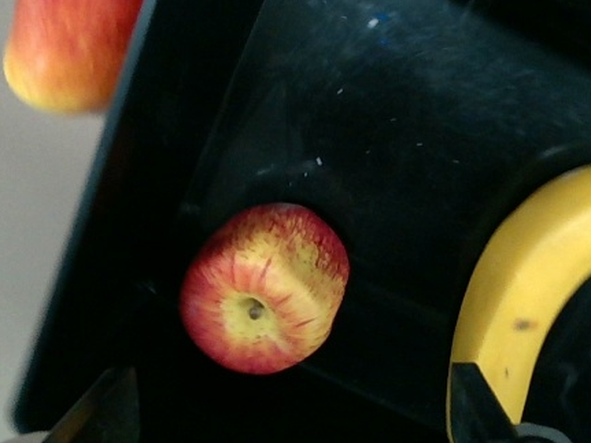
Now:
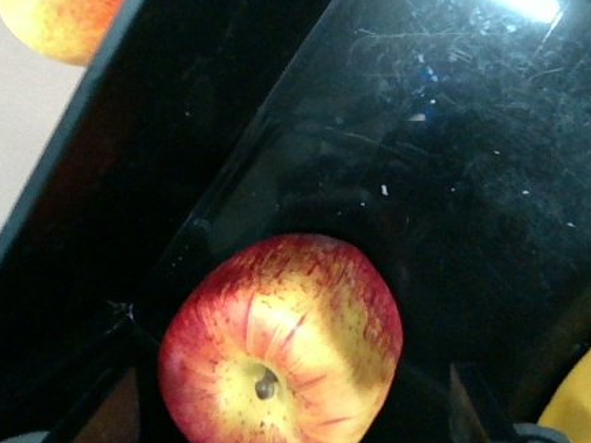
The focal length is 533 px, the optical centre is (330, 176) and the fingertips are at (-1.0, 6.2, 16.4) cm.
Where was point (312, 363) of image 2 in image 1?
[280, 288]
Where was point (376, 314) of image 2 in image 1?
[325, 250]
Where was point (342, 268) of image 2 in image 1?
[293, 223]
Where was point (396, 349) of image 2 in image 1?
[343, 271]
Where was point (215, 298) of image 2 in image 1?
[209, 259]
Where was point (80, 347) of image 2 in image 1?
[121, 316]
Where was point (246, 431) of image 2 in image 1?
[248, 343]
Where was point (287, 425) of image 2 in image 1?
[274, 333]
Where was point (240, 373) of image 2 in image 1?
[237, 306]
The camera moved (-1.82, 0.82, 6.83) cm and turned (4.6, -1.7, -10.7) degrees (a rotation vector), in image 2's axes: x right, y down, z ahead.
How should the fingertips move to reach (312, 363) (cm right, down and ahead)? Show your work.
In image 1: (280, 288)
Lens distortion: small
Corrected for the turn = (280, 288) rotated by (-4.6, 1.7, 10.7) degrees = (271, 323)
Disparity in x = 271 - 312 = -41 px
Pixels from centre = 271 - 330 = -59 px
Depth = (focal length * move right - pixels from centre * move ahead) / disparity = (533 * (-1.82) - (-59) * 6.83) / (-41) = (-970.06 - (-402.97)) / (-41) = -567.09 / (-41) = 13.8 cm
Right of the camera = (x - centre x) * depth / focal length = (312 - 330) * 13.8 / 533 = -0.5 cm
Down from the camera = (y - centre y) * depth / focal length = (363 - 176) * 13.8 / 533 = 4.8 cm
From the fingertips = (right, down, depth) - fingertips = (-0.5, 4.8, 13.8) - (-1.0, 6.2, 16.4) = (0.5, -1.4, -2.6) cm
Between the fingers? maybe
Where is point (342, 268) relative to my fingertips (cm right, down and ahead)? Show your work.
In image 1: (293, 223)
Lens distortion: small
Corrected for the turn = (293, 223) rotated by (-4.6, 1.7, 10.7) degrees = (296, 260)
Disparity in x = 296 - 342 = -46 px
Pixels from centre = 296 - 330 = -34 px
Depth = (focal length * move right - pixels from centre * move ahead) / disparity = (533 * (-1.82) - (-34) * 6.83) / (-46) = (-970.06 - (-232.22)) / (-46) = -737.84 / (-46) = 16.0 cm
Right of the camera = (x - centre x) * depth / focal length = (342 - 330) * 16.0 / 533 = 0.4 cm
Down from the camera = (y - centre y) * depth / focal length = (268 - 176) * 16.0 / 533 = 2.8 cm
From the fingertips = (right, down, depth) - fingertips = (0.4, 2.8, 16.0) - (-1.0, 6.2, 16.4) = (1.4, -3.4, -0.4) cm
Between the fingers? no
